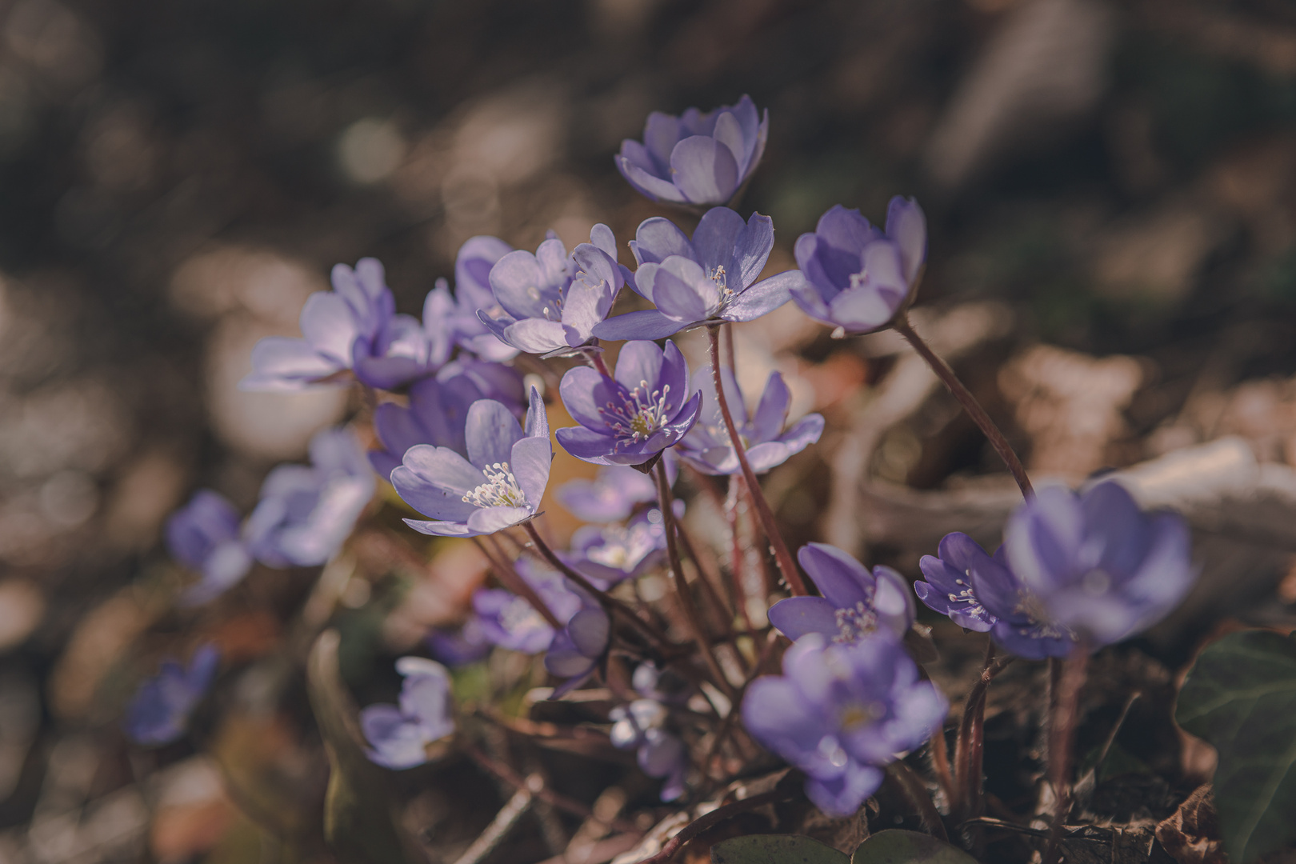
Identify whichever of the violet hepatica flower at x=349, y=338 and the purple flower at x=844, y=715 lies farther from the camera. The violet hepatica flower.
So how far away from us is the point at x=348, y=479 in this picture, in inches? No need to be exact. 9 inches.
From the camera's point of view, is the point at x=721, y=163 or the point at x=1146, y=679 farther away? The point at x=1146, y=679.
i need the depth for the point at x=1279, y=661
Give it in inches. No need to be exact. 5 inches.
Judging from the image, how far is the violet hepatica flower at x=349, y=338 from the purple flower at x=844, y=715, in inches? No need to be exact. 4 inches.
